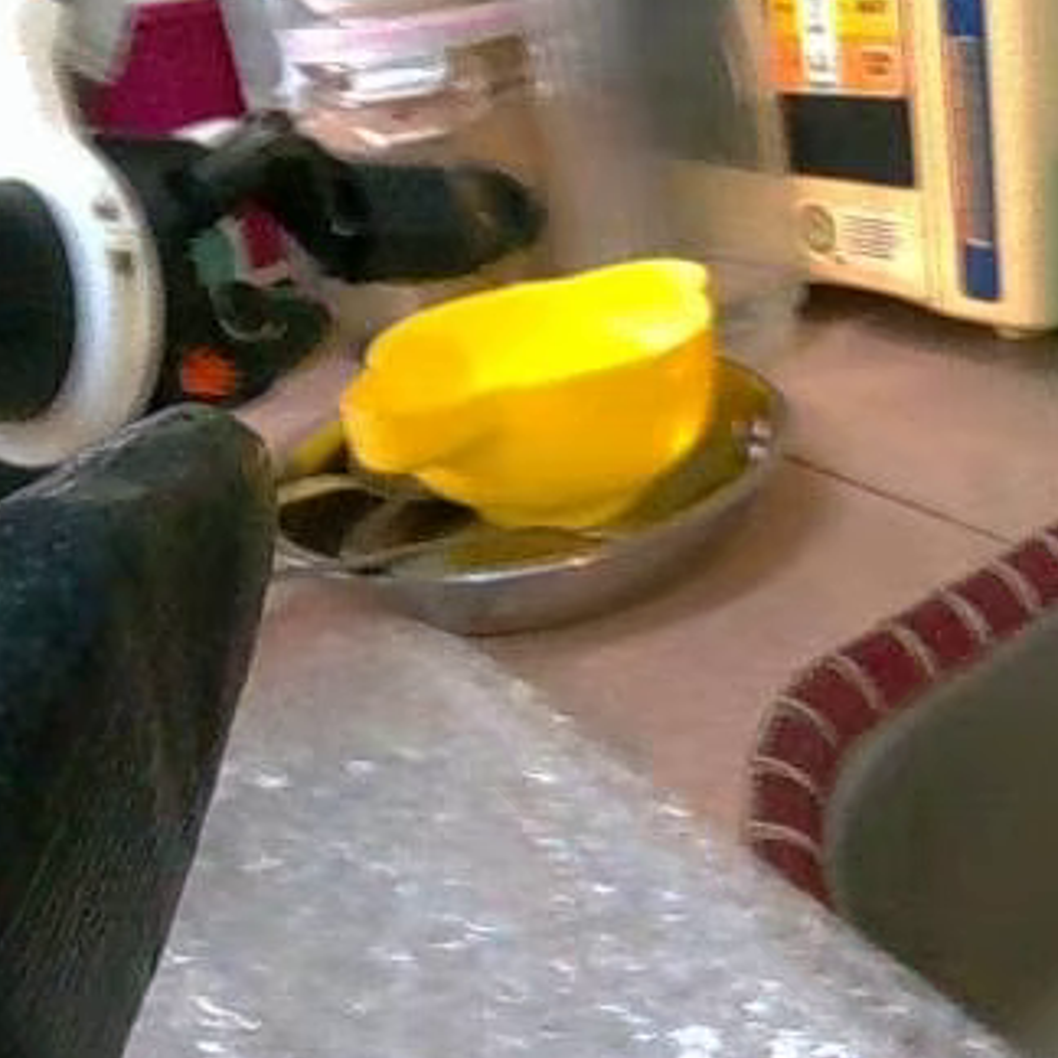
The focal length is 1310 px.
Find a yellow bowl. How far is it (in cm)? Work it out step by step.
Pixel: (540, 403)
Edge pixels: (350, 443), (712, 375)
Apparent size = sqrt((712 - 350)^2 + (443 - 375)^2) = 368 px
True size: about 10.4 cm
Depth = focal length * true size / apparent size = 1310 * 10.4 / 368 = 37.0 cm
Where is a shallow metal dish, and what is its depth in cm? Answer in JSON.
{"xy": [475, 582], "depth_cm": 33.0}
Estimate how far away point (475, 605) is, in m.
0.333
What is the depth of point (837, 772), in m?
0.288
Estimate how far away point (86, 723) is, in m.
0.067
